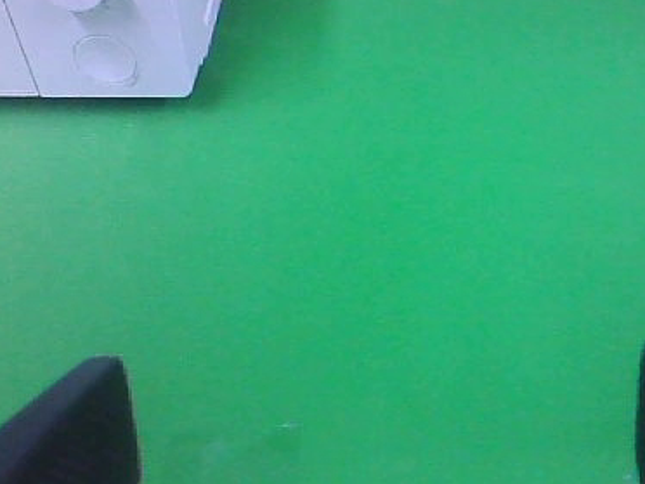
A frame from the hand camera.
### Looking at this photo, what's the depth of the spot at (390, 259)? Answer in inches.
18.0in.

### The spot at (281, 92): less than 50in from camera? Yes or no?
Yes.

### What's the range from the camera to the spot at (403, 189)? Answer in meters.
0.490m.

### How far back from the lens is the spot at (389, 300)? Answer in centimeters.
44.0cm.

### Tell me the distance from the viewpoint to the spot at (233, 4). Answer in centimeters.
60.0cm.

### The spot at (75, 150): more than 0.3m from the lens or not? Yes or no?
Yes.

